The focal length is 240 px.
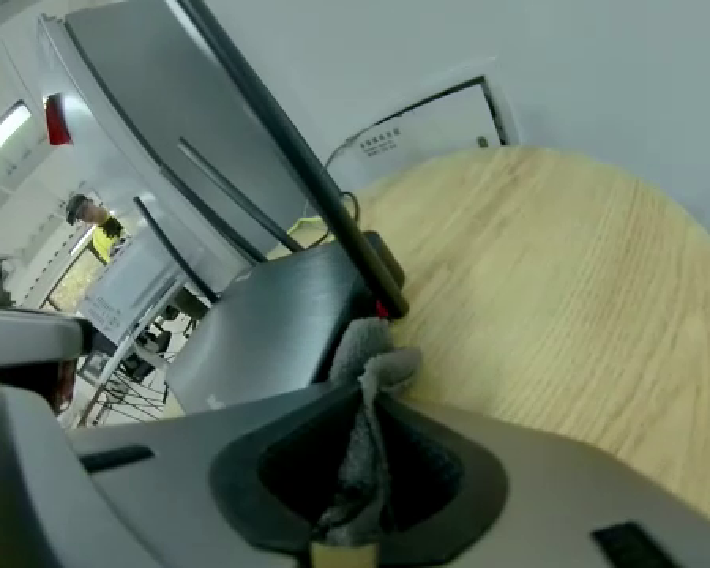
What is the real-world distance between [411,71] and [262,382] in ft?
1.41

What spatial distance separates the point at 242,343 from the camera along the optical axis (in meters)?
0.18

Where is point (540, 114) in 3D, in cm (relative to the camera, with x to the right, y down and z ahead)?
(25.6, -23.1, 22.6)

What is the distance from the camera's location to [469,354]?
0.12 m

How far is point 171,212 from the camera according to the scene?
0.40 m

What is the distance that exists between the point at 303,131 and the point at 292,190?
0.627 ft

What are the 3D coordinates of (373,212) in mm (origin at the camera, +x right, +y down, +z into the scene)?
(25, -99, 319)

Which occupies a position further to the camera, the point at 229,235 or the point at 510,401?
the point at 229,235

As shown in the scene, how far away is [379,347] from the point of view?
0.13m

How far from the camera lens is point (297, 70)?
1.175 ft

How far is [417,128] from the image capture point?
329 millimetres

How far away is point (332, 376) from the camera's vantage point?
0.407ft

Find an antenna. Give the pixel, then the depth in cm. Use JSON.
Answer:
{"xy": [273, 130], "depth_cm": 7.8}

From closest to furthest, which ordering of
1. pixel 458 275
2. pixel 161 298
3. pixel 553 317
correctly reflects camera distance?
pixel 553 317 → pixel 458 275 → pixel 161 298

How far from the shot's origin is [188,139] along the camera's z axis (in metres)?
0.41

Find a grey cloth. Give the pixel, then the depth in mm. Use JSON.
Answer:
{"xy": [376, 381], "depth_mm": 111}

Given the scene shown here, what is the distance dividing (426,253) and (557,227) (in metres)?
0.10

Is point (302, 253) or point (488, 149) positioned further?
point (488, 149)

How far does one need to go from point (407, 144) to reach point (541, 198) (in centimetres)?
27.8
